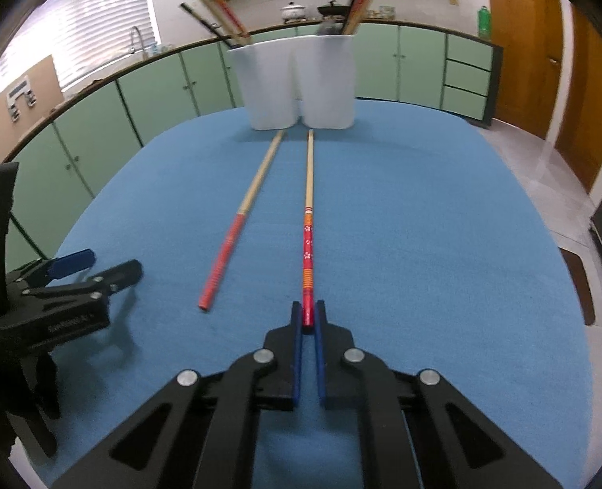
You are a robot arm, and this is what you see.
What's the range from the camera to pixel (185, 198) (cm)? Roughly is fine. 22 cm.
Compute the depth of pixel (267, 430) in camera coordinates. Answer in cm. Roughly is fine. 9 cm.
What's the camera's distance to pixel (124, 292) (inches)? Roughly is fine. 6 in.
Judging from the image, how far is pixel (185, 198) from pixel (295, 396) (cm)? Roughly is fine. 22 cm.
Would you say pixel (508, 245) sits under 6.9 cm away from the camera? No.
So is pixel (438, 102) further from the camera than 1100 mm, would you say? Yes.
